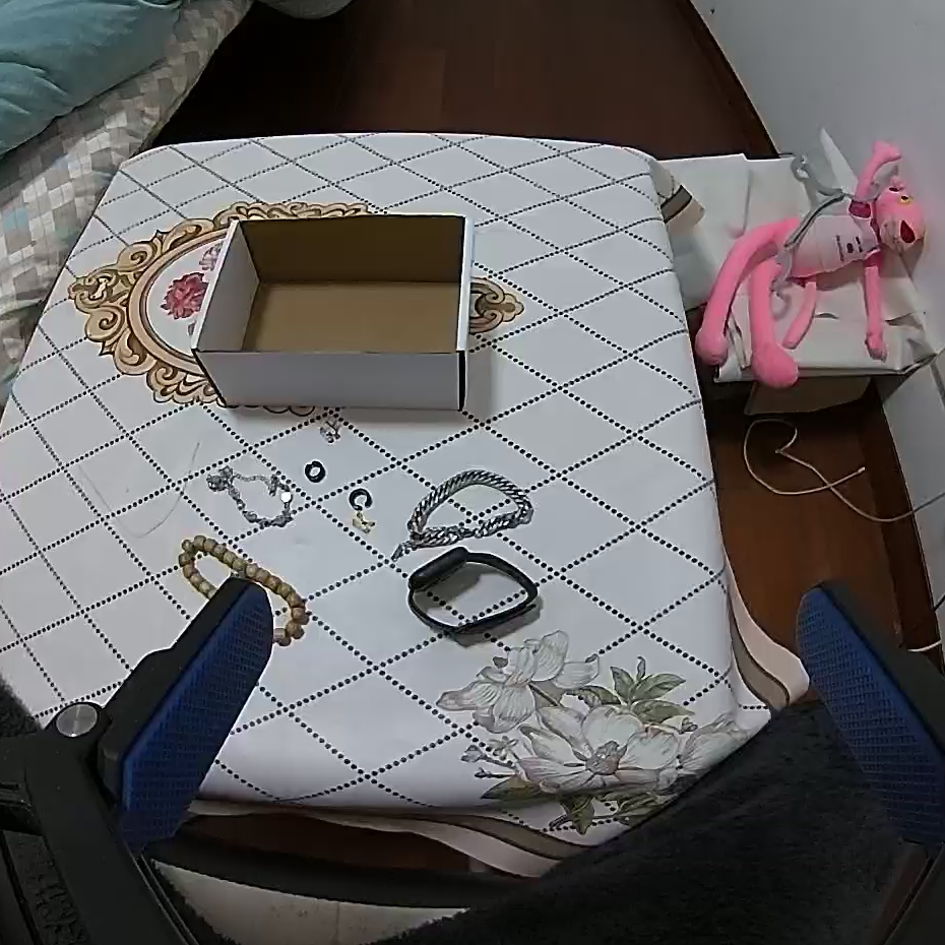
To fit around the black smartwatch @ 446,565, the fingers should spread 0.068 m.
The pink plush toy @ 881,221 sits 0.775 m from the camera.
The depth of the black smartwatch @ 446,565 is 0.366 m.
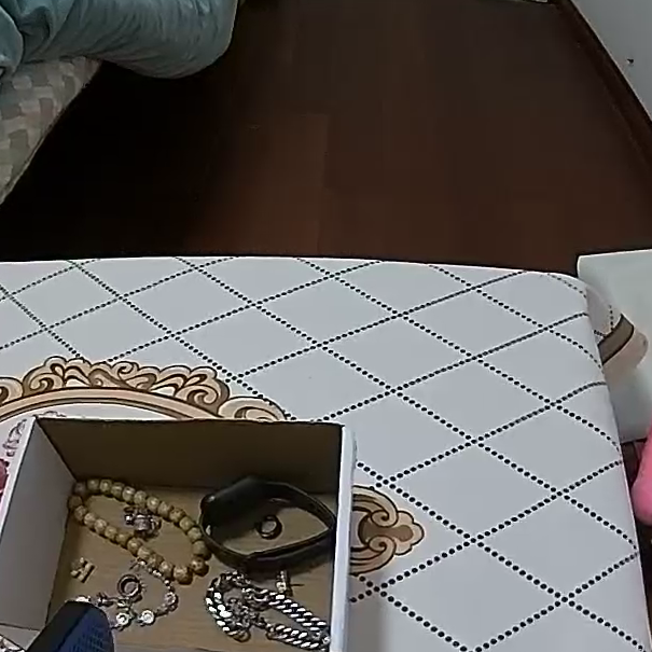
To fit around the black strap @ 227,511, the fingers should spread 0.052 m.
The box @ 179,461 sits 0.360 m from the camera.
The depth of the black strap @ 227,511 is 0.358 m.
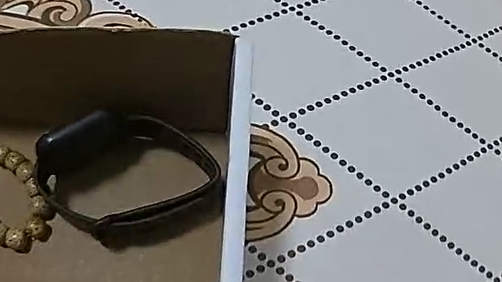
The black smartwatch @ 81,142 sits 0.189 m from the camera.
